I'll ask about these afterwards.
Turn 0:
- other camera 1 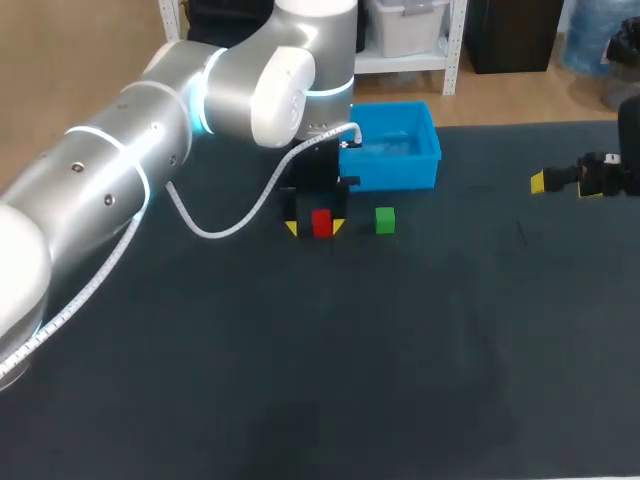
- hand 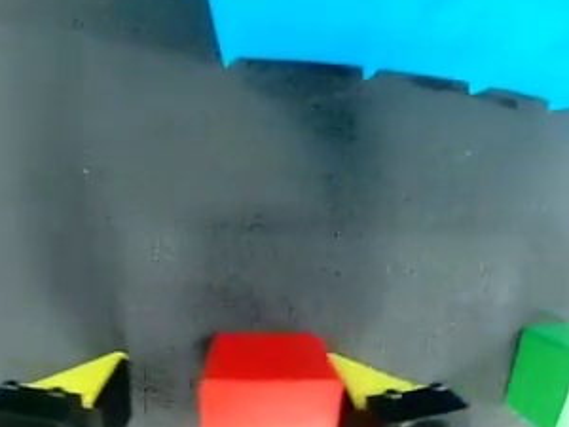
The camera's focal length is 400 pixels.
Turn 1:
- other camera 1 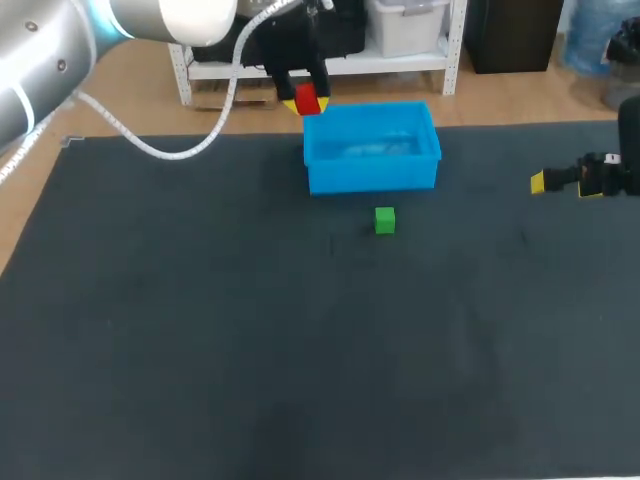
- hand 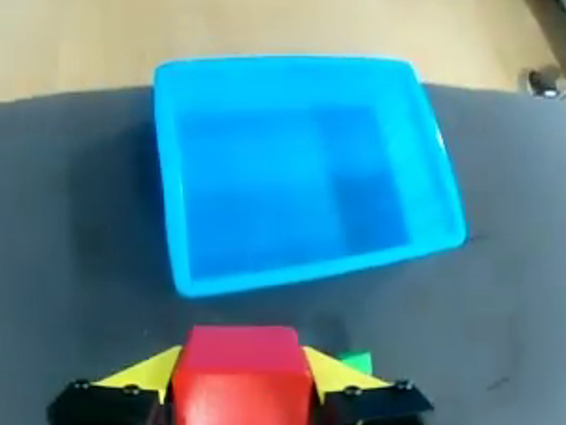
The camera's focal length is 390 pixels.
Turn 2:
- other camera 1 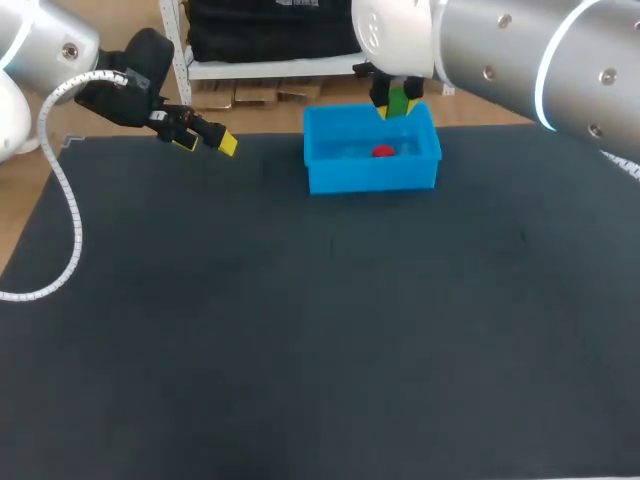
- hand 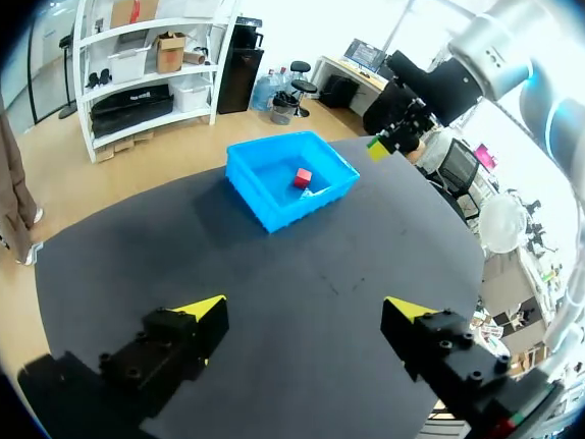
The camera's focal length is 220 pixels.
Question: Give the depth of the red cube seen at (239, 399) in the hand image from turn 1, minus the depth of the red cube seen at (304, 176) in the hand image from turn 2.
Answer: -34.1 cm

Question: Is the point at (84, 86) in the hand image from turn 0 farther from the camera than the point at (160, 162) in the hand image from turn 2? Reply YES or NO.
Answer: NO

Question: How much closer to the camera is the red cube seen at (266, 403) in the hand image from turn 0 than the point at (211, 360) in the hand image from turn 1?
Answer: 2.1 cm

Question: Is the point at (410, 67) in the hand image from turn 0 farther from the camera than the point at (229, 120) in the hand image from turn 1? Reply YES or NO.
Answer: NO

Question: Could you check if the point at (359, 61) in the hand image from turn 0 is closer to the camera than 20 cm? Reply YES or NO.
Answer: YES

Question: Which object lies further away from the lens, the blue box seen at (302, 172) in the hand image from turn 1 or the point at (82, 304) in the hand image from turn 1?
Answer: the blue box seen at (302, 172) in the hand image from turn 1

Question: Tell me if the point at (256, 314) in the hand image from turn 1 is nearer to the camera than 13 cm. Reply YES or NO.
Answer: NO

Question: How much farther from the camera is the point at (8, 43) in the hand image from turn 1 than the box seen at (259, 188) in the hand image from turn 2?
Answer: 69.5 cm

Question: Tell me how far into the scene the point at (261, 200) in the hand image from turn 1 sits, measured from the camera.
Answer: 32.9 cm

